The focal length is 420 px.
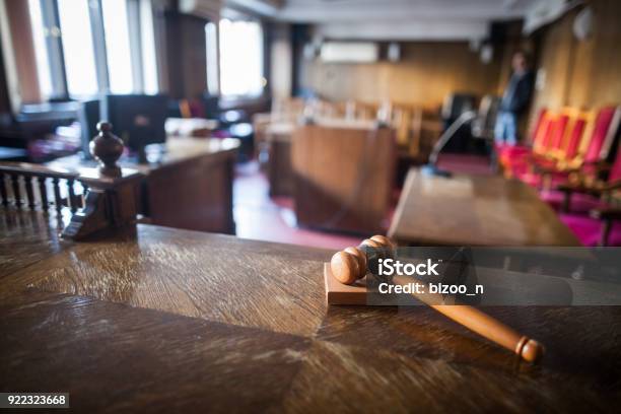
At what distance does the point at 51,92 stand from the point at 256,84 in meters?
5.47

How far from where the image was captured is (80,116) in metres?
2.52

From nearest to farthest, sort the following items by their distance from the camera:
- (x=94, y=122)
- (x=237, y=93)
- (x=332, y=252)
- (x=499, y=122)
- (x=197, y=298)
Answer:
(x=197, y=298), (x=332, y=252), (x=94, y=122), (x=499, y=122), (x=237, y=93)

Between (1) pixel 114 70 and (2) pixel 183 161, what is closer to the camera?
(2) pixel 183 161

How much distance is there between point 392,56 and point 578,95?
547cm

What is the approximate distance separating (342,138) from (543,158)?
2.26m

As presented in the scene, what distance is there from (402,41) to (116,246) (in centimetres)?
1015

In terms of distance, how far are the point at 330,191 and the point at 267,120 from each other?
3.12 metres

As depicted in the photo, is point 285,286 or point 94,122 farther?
point 94,122

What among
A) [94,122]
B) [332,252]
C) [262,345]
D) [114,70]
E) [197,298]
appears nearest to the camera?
[262,345]

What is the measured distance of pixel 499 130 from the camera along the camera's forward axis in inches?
283

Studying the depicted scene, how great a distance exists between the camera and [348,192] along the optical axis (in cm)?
404

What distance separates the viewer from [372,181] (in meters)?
3.96

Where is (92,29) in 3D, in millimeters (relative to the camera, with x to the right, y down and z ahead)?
(-2884, -2346, 5582)

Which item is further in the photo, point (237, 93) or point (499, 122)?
point (237, 93)

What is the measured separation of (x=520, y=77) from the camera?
20.6 ft

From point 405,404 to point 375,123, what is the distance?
348cm

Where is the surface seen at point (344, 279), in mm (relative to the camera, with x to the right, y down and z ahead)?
(74, 157, 912)

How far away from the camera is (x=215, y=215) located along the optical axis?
3.44 metres

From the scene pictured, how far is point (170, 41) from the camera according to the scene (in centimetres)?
686

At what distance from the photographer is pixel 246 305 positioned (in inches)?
35.2

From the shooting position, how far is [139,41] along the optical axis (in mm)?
6422

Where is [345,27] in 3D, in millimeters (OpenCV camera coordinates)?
(833, -4261, 10023)
